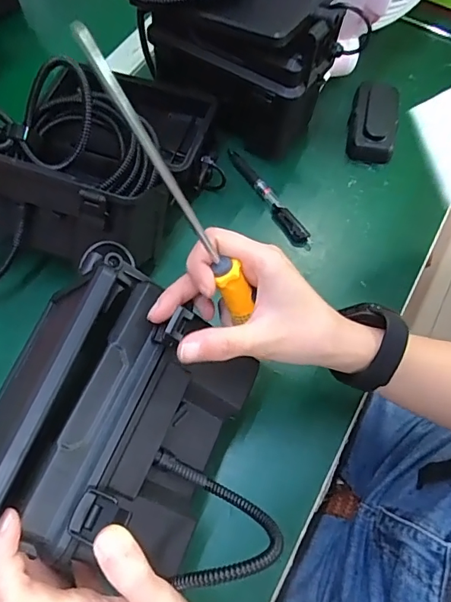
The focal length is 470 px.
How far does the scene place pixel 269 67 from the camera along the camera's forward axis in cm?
43.0

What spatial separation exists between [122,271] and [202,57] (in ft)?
0.854

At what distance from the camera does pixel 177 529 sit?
29.5 centimetres

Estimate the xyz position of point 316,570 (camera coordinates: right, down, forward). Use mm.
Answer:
(97, 287, 499)

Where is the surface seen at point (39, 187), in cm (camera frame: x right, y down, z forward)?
(-14.5, -8.8, 36.5)

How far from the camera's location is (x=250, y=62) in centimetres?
43.2

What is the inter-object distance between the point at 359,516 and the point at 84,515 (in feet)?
1.150

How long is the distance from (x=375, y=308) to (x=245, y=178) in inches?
9.15

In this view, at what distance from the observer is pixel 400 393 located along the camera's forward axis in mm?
365

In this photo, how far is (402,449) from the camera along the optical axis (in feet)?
1.724

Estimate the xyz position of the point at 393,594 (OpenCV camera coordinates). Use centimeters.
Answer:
(14.3, 24.9, 39.8)

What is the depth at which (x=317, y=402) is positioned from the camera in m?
0.426

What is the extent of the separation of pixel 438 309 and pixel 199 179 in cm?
103.2

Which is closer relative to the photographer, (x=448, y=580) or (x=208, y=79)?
(x=448, y=580)

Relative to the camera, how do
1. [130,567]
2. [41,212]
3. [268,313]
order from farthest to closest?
[41,212]
[268,313]
[130,567]

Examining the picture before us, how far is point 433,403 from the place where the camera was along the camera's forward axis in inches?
14.47

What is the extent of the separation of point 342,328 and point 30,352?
8.52 inches

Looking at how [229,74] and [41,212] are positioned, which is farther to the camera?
[229,74]

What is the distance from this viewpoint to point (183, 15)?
16.64 inches

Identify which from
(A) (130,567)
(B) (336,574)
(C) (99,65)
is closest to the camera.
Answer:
(C) (99,65)

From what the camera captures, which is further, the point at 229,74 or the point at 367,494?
the point at 367,494

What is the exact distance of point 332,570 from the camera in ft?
1.629

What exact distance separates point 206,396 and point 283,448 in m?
0.123
